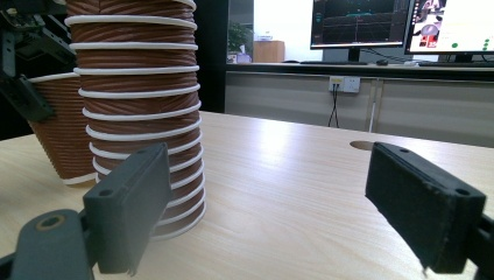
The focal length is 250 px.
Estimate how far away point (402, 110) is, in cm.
138.4
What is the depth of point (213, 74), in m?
1.50
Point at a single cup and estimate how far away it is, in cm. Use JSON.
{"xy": [57, 134], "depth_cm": 25.1}
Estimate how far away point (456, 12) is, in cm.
139.4
